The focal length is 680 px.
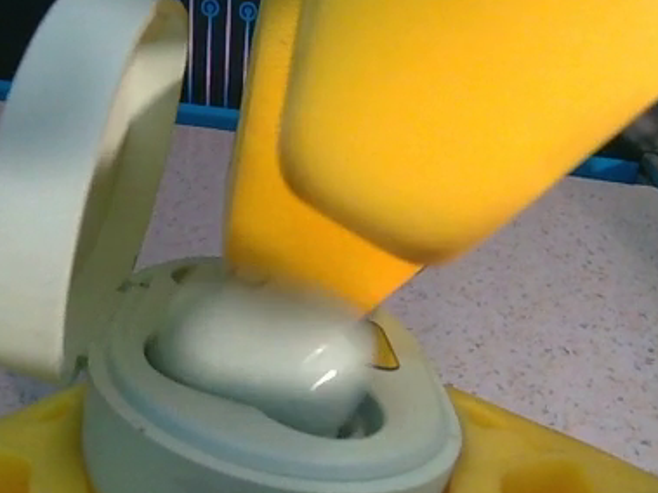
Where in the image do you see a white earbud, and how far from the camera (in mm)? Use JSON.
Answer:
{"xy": [252, 358], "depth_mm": 65}

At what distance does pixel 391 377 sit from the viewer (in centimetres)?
7.5

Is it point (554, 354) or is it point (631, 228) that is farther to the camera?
point (631, 228)

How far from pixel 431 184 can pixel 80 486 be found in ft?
0.142

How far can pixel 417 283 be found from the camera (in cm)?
40.5

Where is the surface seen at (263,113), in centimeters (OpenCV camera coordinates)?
(-0.8, -1.6, 8.3)

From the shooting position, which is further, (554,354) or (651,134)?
(651,134)

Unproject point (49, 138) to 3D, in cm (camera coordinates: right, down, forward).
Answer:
(-2.6, -1.0, 5.9)

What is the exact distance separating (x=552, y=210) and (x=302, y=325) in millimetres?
467

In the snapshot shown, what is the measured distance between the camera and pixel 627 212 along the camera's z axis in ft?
1.684

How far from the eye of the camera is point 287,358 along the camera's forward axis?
65 millimetres

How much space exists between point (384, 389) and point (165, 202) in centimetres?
40.9

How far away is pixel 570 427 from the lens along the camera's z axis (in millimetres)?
318

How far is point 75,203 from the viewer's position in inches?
2.36

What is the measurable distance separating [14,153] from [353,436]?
42 mm

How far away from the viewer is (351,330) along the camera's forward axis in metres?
0.074

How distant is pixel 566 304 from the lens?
403 mm

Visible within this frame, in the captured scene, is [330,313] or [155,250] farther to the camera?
[155,250]

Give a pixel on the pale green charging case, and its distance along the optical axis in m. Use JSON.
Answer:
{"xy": [261, 478], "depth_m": 0.055}
